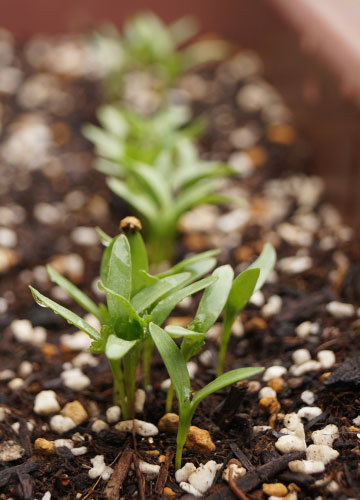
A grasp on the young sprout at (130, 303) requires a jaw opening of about 0.02 metres.
